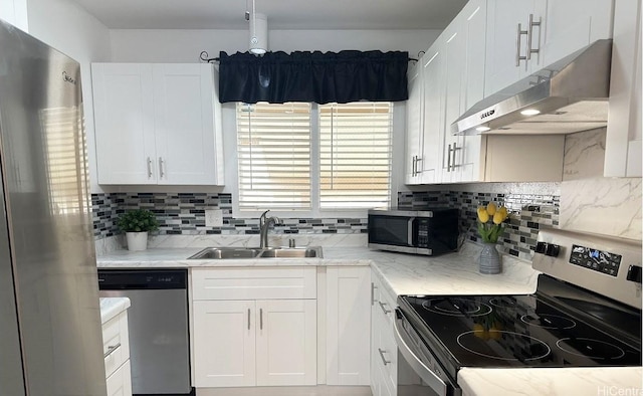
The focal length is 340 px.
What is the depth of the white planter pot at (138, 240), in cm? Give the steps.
Edge pixels: (125, 236), (148, 236)
Real size ~ 16.2 cm
Size in the image = 148 - 125 = 23 px
Depth = focal length * real size / size in the image = 340 * 16.2 / 23 = 239.5 cm
